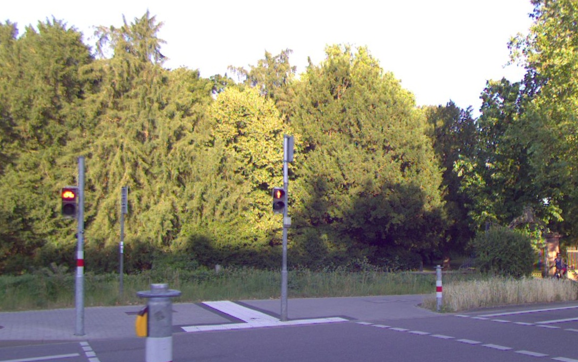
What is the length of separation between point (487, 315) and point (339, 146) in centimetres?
2602

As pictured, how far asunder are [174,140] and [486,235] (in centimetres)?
1971

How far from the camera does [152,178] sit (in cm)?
3347

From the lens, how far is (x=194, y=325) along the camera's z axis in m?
11.2

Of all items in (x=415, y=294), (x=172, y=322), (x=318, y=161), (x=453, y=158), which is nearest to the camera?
(x=172, y=322)

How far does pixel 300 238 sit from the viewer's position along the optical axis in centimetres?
3374

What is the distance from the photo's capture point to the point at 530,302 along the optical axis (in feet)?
48.8

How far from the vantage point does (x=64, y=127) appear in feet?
118

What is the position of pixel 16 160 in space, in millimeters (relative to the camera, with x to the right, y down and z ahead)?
(-15695, -1037, 32304)

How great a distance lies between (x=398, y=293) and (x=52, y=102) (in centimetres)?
2652

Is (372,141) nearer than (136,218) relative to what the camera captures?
No

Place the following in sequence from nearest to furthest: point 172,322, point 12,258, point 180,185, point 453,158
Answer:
point 172,322 → point 12,258 → point 180,185 → point 453,158

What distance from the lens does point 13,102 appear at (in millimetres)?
31394

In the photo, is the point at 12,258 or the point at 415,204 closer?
the point at 12,258

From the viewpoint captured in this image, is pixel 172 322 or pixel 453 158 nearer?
pixel 172 322

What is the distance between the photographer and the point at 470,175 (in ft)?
151

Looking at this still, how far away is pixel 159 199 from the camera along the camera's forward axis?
106 feet

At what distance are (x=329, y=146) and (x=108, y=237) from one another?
1565 cm

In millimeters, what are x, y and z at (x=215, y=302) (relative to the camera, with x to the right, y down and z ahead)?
(-2096, 3340, 15057)

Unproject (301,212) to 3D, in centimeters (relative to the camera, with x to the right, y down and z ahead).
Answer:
(91, 213, 3636)

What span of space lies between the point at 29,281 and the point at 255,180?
21.3 metres

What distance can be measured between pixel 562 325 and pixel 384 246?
1120 inches

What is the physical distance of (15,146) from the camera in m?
33.0
